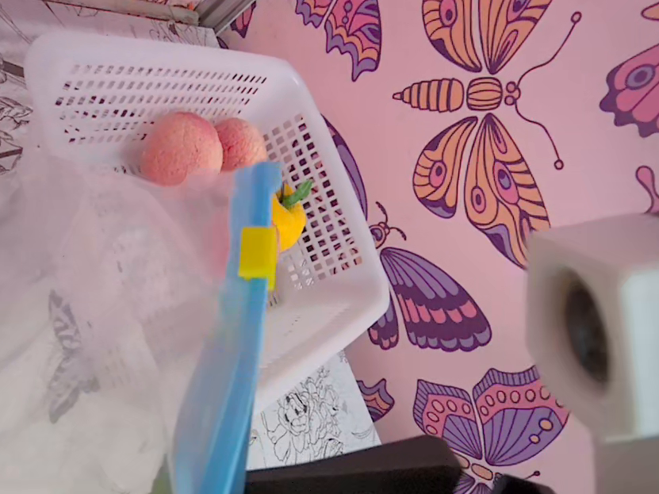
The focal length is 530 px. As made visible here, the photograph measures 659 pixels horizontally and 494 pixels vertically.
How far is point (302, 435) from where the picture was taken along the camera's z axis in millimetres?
551

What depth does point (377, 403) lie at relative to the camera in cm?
72.5

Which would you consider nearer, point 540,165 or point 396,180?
point 540,165

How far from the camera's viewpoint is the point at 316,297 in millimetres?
586

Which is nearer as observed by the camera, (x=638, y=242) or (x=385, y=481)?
(x=638, y=242)

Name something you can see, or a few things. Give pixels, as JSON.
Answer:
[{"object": "blue strip", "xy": [225, 395]}]

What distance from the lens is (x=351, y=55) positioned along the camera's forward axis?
0.661 metres

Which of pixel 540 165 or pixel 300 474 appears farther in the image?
pixel 540 165

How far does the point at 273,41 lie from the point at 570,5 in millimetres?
317

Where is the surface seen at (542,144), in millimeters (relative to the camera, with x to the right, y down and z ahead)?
(198, -91, 598)

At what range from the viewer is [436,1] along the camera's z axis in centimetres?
61.4

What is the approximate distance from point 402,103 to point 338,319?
0.258 meters

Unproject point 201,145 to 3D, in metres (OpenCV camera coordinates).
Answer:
(-0.112, -0.082, 0.453)

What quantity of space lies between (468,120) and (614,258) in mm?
550

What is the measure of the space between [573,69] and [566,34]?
0.031 meters

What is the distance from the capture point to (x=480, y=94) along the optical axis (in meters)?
0.612

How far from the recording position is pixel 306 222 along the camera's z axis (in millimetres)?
595

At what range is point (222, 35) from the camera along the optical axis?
0.729 metres
